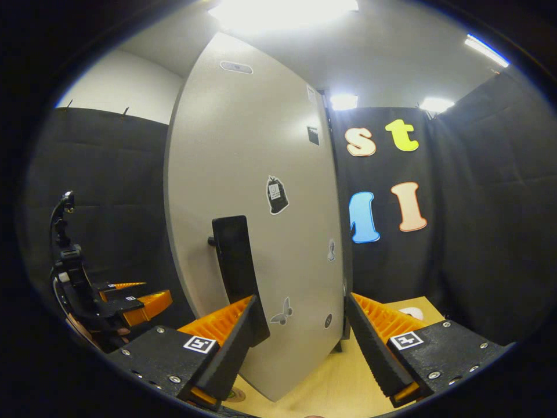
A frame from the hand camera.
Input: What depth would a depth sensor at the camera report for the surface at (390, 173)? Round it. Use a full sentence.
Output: The distance between the lens and the surface at (390, 173) is 95 centimetres.
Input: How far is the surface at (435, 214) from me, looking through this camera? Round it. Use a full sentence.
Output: The camera's distance to the surface at (435, 214) comes out to 80 centimetres.
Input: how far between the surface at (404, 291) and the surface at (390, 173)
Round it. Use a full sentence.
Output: Measured in 3D, the distance from the surface at (404, 291) to the surface at (390, 173) is 81 centimetres.
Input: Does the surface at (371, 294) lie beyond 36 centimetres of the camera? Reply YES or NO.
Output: YES
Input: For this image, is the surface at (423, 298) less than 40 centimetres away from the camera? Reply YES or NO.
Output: NO
